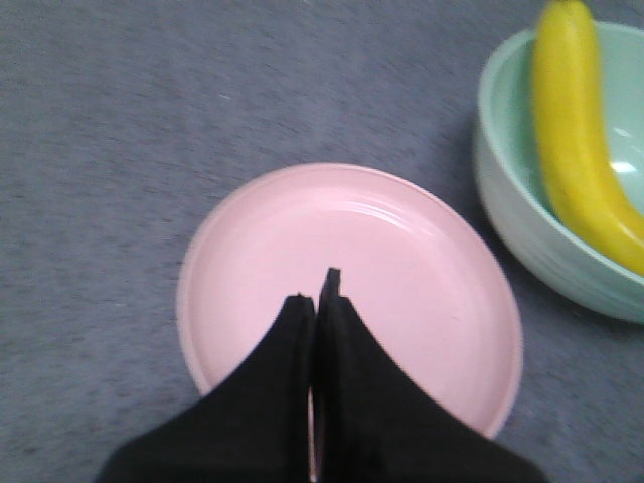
> Compute the depth of the spot at pixel [314, 363] in camera coordinates. Give it in centimetres.
11.0 centimeters
> Give me the range from the camera to the pink plate seen at [423, 303]. Give it in centimetres.
31.4 centimeters
> camera to the spot at pixel [215, 234] distance pls
Give it in centimetres.
31.5 centimeters
> In this image, which is closer: the spot at pixel [129, 404] or the spot at pixel [530, 59]?
the spot at pixel [129, 404]
> The spot at pixel [339, 157] vs the spot at pixel [333, 283]: how much deeper into the scene is the first (centimetres)?
25.7 centimeters
> How far are the spot at pixel [129, 404] and the pink plate seen at [423, 303] from each other (centimetres)?
18.1 centimeters
